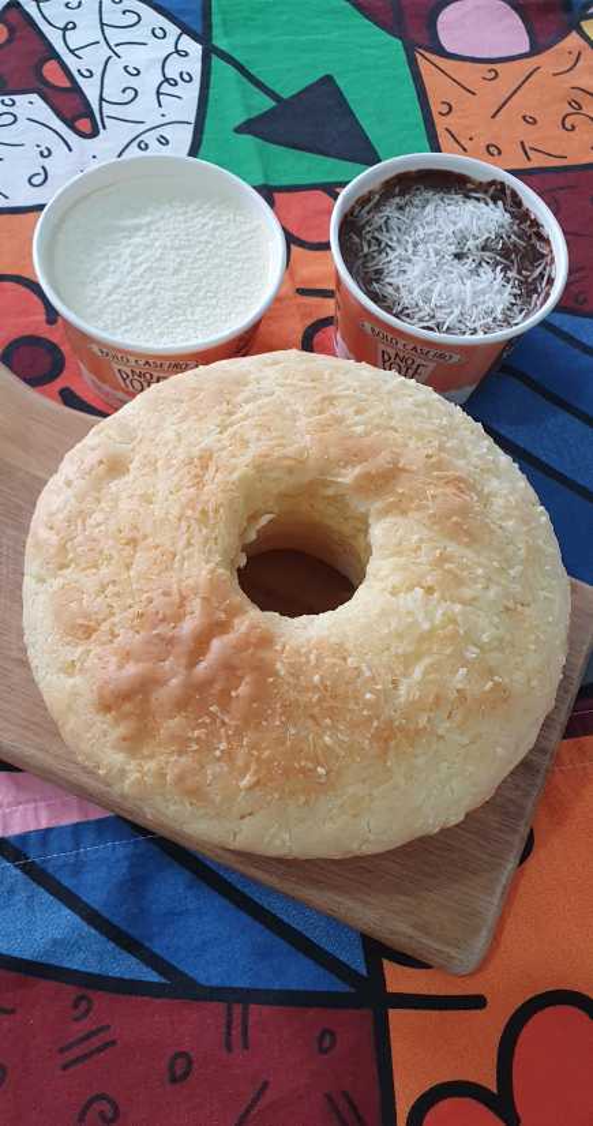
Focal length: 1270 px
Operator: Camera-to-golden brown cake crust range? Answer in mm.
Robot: I'd estimate 468 mm.
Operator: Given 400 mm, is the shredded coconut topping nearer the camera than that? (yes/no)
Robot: no
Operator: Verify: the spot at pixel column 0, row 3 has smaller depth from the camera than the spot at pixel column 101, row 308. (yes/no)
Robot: no
